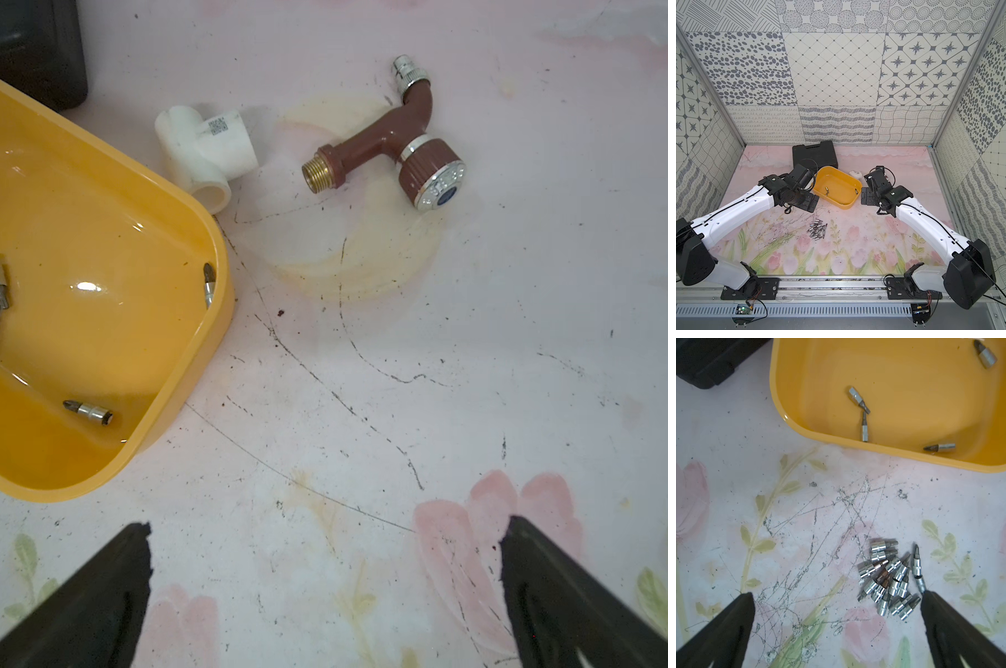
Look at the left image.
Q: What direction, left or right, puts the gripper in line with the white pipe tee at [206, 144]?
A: Going by the photo, left.
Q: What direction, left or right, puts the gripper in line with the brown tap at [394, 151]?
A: Going by the photo, right.
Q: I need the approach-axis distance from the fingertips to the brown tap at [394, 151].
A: Around 21.5 centimetres forward.
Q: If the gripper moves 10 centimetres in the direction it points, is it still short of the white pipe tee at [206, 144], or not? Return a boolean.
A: true
